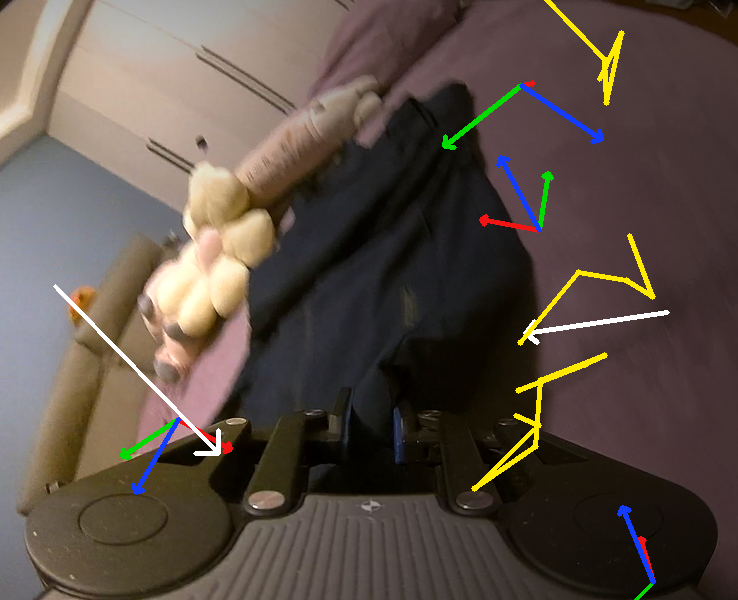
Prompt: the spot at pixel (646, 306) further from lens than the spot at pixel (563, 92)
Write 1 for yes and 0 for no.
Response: 0

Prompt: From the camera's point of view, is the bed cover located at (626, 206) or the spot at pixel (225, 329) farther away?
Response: The spot at pixel (225, 329) is the farther one.

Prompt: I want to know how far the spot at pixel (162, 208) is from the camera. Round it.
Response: 248 centimetres from the camera.

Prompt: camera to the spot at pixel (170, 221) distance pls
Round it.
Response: Approximately 248 centimetres.

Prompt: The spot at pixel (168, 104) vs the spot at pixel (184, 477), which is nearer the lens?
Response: That would be the spot at pixel (184, 477).

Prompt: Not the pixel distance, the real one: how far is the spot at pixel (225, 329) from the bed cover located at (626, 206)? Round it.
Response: 91 centimetres

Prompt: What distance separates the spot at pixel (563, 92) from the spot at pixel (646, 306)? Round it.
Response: It's about 25 centimetres.

